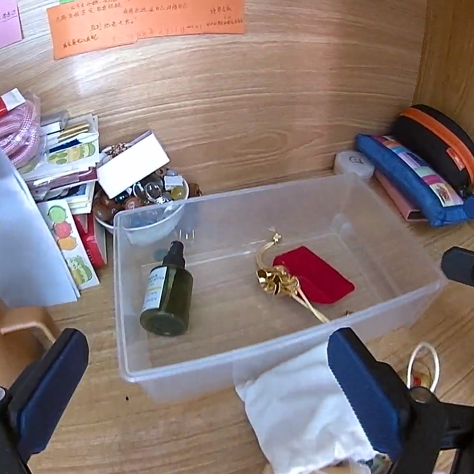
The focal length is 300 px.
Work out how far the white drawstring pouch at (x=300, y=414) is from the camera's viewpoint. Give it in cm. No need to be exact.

~15 centimetres

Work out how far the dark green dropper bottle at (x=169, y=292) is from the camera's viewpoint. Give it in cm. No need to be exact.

~24 centimetres

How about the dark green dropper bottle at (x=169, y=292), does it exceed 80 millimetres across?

no

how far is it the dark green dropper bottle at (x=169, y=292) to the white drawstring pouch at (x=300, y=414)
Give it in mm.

~141 millimetres

